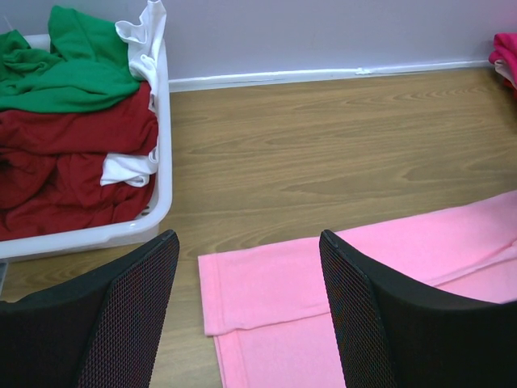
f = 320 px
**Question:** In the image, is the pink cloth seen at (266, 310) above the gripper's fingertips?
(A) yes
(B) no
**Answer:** (B) no

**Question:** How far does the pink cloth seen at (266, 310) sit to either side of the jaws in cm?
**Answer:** right by 1.4cm

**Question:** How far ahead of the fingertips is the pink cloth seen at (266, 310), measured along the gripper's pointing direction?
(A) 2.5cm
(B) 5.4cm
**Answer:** (B) 5.4cm

